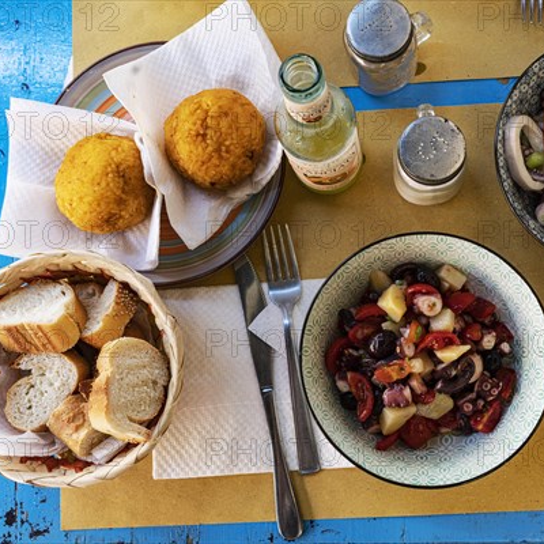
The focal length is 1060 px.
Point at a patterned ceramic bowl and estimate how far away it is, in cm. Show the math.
Location: (444, 448)
Edge pixels: (389, 238), (468, 480)
Apparent size = sqrt((468 - 389)^2 + (480 - 238)^2) = 255 px
Actual size: about 17.2 cm
Distance from the camera = focal length * actual size / apparent size = 1060 * 17.2 / 255 = 71.5 cm
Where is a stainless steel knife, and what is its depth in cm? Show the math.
Location: (267, 391)
Edge pixels: (242, 257), (291, 537)
Apparent size = sqrt((291 - 242)^2 + (537 - 257)^2) = 284 px
Actual size: about 20.8 cm
Distance from the camera = focal length * actual size / apparent size = 1060 * 20.8 / 284 = 77.6 cm
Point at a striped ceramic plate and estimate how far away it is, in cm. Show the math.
Location: (170, 244)
Edge pixels: (89, 70), (230, 260)
Apparent size = sqrt((230 - 89)^2 + (260 - 70)^2) = 237 px
Actual size: about 17.3 cm
Distance from the camera = focal length * actual size / apparent size = 1060 * 17.3 / 237 = 77.4 cm
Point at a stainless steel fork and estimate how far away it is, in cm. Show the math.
Location: (287, 301)
Edge pixels: (276, 227), (309, 472)
Apparent size = sqrt((309 - 276)^2 + (472 - 227)^2) = 247 px
Actual size: about 18.1 cm
Distance from the camera = focal length * actual size / apparent size = 1060 * 18.1 / 247 = 77.7 cm
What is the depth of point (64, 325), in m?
0.711
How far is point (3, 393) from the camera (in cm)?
73.8
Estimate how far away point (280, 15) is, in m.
0.810
